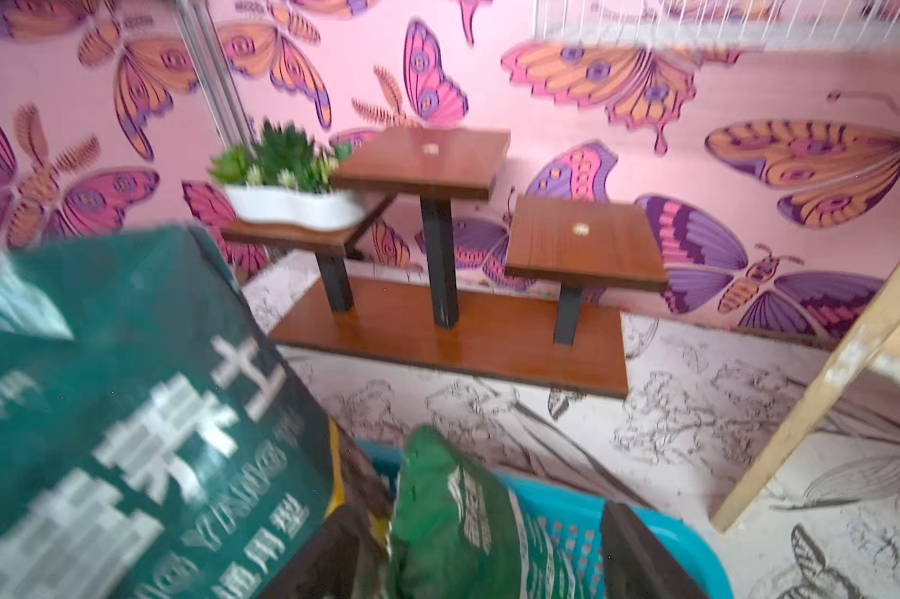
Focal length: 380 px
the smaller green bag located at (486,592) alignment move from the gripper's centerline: right: 0.001 meters / down: 0.089 meters
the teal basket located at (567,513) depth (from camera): 0.247 meters
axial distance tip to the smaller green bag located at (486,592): 0.035 meters
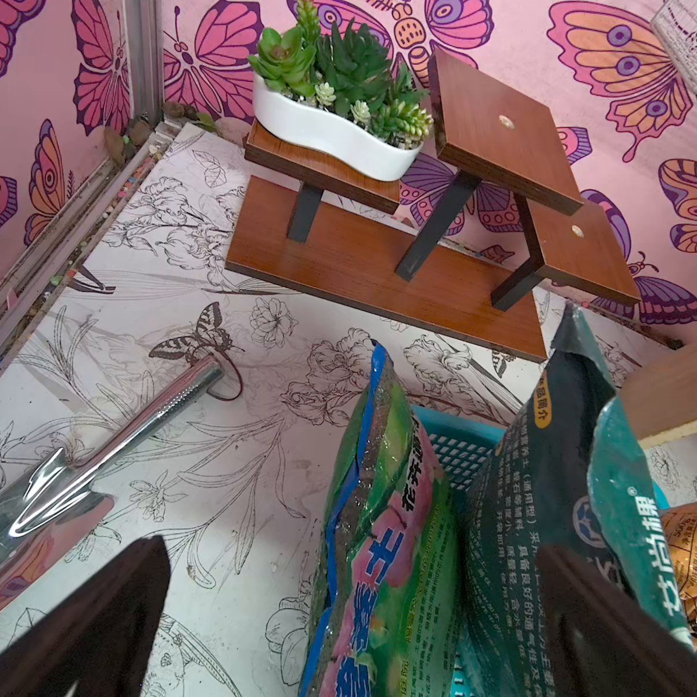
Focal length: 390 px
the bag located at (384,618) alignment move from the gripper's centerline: right: 0.017 meters / down: 0.135 meters
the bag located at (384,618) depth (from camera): 0.214 meters
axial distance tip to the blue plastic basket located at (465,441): 0.207 meters
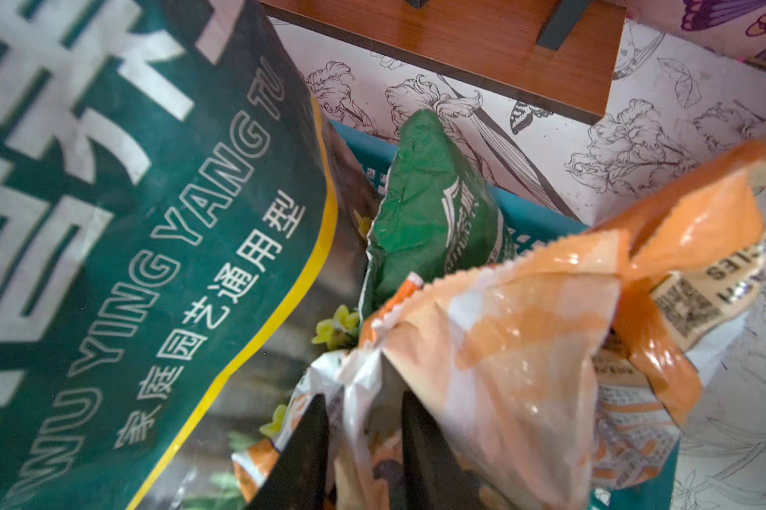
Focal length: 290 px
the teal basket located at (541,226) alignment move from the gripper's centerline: right: 0.113 meters / up: 0.015 meters
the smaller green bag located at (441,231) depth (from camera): 0.126 meters
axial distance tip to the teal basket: 0.113 meters
